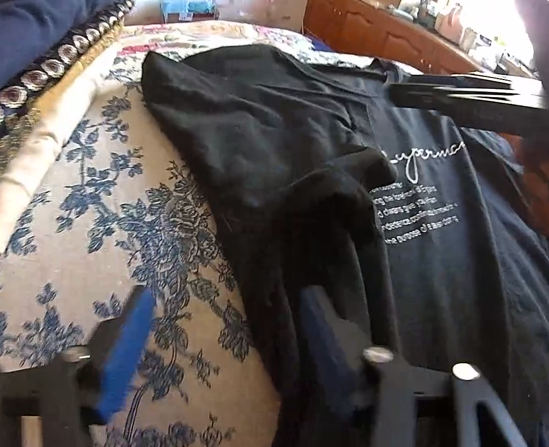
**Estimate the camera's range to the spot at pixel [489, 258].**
185 millimeters

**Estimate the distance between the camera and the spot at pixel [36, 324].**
98 millimeters

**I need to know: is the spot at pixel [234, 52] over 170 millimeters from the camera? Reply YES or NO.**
YES

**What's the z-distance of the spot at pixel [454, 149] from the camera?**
267 millimeters

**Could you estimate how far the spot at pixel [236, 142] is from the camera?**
179 millimeters

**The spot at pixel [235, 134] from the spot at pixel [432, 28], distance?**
1678 millimeters

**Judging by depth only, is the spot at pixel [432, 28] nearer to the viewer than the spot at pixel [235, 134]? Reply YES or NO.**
NO

